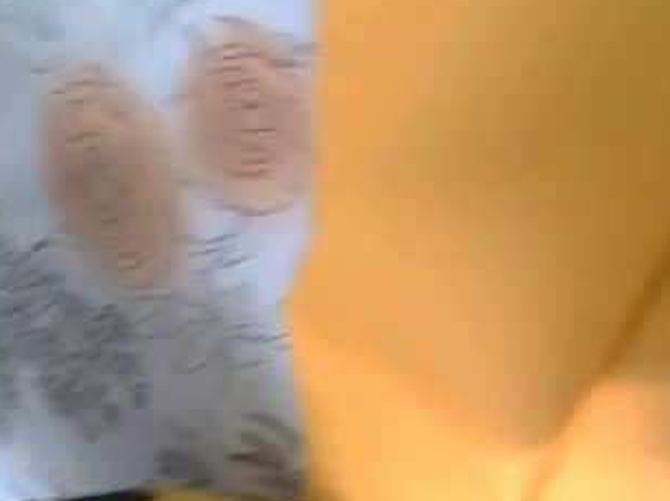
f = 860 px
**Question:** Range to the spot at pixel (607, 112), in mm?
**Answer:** 97 millimetres

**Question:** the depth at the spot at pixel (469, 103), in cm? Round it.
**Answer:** 11 centimetres

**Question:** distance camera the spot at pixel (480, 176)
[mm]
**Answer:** 111 millimetres

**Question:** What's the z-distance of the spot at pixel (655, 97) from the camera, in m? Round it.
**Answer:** 0.09 metres

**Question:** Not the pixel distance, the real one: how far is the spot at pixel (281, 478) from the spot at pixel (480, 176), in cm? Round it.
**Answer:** 8 centimetres

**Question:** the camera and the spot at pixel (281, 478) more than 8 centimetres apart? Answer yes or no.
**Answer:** yes

